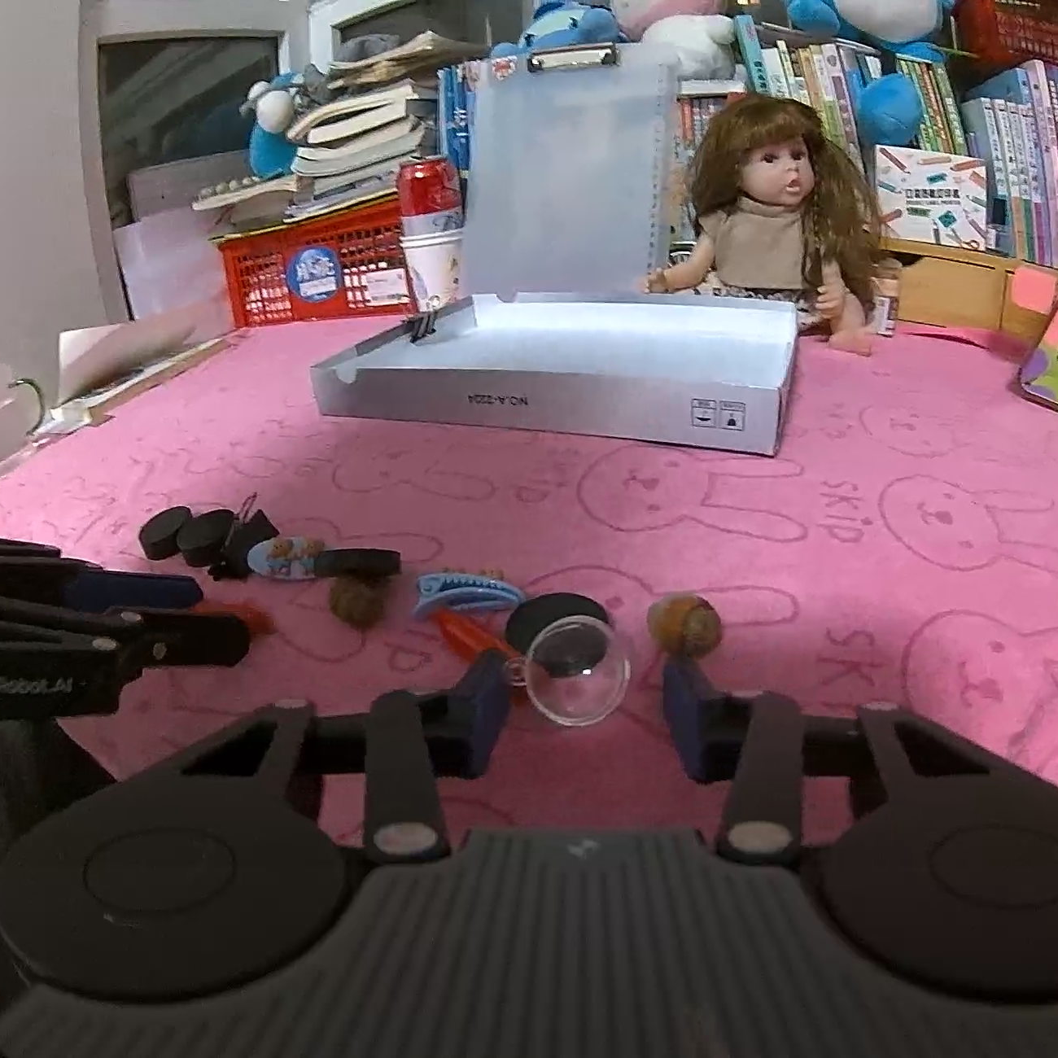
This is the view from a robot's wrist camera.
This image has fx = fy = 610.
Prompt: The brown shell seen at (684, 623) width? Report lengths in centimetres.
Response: 2.1cm.

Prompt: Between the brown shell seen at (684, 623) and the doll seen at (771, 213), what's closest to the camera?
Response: The brown shell.

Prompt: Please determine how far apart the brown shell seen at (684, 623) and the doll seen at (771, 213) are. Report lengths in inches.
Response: 17.0in.

